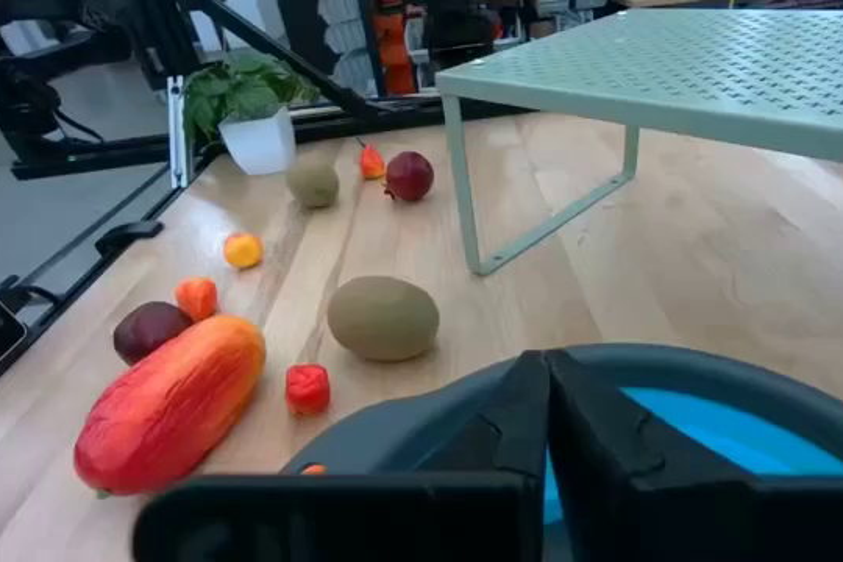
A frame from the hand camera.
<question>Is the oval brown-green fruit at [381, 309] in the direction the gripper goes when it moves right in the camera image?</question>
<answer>No.</answer>
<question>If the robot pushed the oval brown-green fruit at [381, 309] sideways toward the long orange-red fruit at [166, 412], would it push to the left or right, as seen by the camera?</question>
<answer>Left.</answer>
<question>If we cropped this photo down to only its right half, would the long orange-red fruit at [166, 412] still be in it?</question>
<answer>No.</answer>
